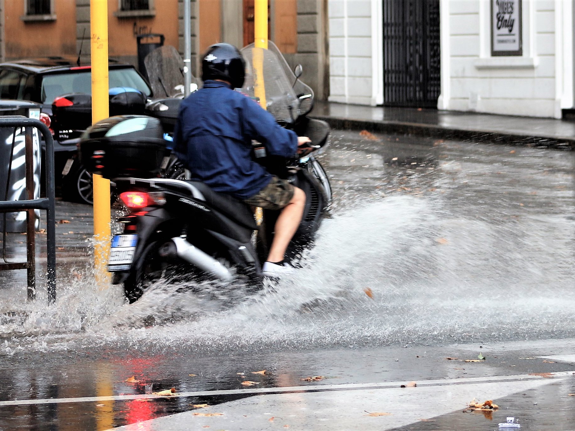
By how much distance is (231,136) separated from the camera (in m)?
11.5

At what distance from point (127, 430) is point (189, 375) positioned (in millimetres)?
1796

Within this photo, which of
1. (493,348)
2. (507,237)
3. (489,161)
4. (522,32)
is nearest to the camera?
(493,348)

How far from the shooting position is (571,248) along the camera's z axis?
16.7 m

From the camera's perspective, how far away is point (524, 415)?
838 centimetres

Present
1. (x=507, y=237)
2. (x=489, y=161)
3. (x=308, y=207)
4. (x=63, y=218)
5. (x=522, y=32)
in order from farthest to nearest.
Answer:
(x=522, y=32) > (x=489, y=161) > (x=63, y=218) > (x=507, y=237) > (x=308, y=207)

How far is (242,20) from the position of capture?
54853mm

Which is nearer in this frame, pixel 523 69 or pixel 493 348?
pixel 493 348

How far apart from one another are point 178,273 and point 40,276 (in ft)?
13.5

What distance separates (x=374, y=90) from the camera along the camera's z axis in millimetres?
45550

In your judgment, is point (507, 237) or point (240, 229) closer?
point (240, 229)

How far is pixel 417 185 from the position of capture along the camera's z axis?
24.1 metres

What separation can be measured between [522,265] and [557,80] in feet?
76.0

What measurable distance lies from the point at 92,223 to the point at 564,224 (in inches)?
188

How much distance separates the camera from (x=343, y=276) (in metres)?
13.3

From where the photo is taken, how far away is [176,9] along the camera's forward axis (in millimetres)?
54866

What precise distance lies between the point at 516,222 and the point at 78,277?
18.2 ft

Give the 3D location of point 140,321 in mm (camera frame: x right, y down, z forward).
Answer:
(-832, 601, 11506)

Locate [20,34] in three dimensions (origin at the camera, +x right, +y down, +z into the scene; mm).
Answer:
(-8108, -5509, 61932)

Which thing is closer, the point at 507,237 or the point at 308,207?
the point at 308,207

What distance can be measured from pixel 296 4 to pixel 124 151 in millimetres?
39075

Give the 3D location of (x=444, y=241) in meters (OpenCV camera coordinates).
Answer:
(1.32, 0.22, 17.13)

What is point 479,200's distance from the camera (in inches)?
838
